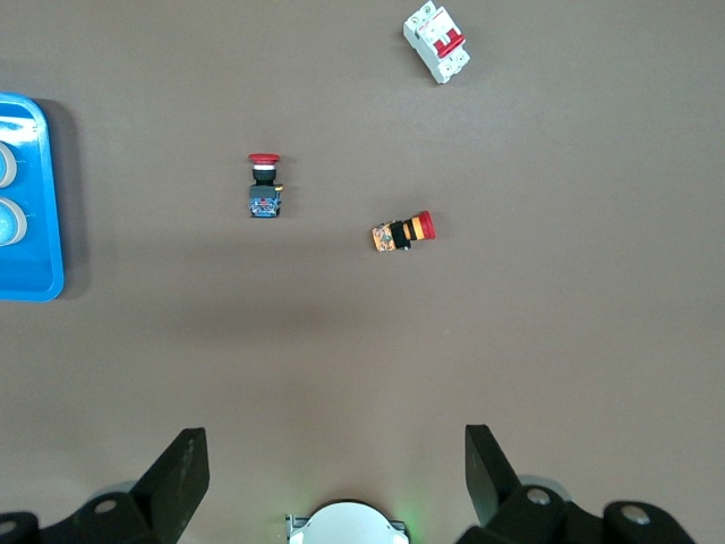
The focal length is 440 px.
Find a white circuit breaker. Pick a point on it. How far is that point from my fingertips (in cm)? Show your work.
Where the fingertips would meet: at (336, 433), depth ≈ 16.4 cm
White circuit breaker: at (432, 31), depth ≈ 46.5 cm
Ahead = object depth - fingertip depth = 46.5 - 16.4 = 30.1 cm
Right of the fingertips ≈ 8.2 cm
Down from the fingertips ≈ -31.9 cm
Distance = √(ahead² + right² + down²) = √(30.1² + 8.2² + (-31.9)²) = 44.6 cm
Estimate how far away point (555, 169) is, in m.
0.56
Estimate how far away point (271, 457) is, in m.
0.67
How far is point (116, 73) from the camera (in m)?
0.54
